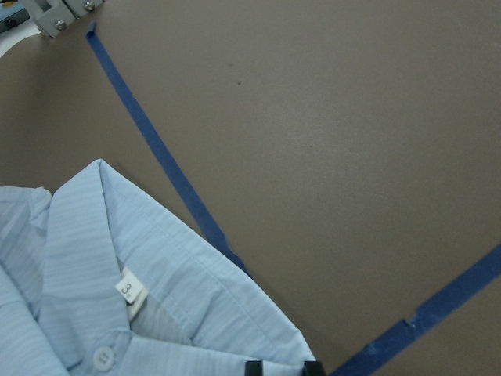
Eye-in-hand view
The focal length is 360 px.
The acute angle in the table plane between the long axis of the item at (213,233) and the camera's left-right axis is 59 deg.
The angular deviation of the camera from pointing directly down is 32 deg.
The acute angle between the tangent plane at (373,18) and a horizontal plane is 0 deg.
